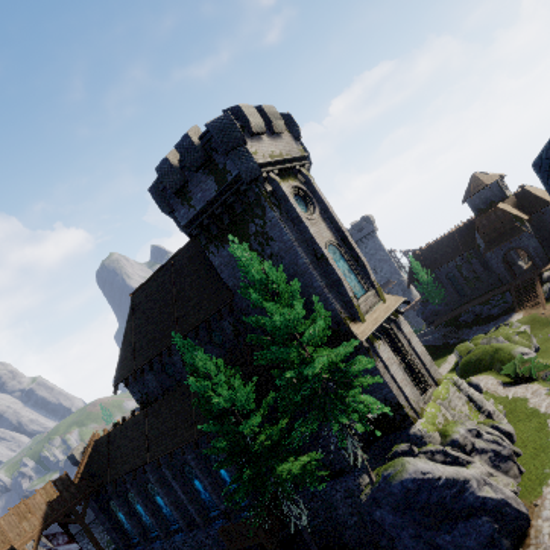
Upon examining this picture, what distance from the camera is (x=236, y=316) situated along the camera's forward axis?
3114cm

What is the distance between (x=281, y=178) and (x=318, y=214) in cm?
309

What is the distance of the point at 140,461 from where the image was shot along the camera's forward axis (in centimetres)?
3563

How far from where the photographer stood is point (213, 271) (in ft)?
106

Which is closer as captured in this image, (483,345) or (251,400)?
(251,400)

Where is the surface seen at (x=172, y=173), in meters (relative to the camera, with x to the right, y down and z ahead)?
(-5.75, -5.76, 29.06)

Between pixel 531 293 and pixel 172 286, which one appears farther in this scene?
pixel 531 293

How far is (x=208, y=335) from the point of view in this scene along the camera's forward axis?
33.2 metres

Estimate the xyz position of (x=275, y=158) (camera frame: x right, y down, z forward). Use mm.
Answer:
(154, -6735, 28757)

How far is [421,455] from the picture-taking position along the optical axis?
23333 millimetres

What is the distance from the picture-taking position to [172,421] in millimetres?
33631

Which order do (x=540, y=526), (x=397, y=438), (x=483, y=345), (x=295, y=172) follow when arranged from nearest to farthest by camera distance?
(x=540, y=526)
(x=397, y=438)
(x=295, y=172)
(x=483, y=345)

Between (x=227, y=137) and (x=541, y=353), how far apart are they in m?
34.7

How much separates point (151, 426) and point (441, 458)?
20998mm

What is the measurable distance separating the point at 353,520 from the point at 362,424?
8.29 meters

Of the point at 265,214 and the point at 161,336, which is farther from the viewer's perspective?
the point at 161,336

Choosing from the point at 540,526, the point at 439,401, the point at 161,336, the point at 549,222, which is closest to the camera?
the point at 540,526

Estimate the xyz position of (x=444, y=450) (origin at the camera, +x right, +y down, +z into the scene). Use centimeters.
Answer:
(859, 891, 2353)

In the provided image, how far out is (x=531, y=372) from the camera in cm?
3527

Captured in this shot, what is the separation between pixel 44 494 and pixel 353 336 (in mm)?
28717

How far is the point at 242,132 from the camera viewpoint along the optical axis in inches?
1051

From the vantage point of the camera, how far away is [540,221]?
56.8m

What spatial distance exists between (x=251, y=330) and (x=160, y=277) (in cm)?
1046
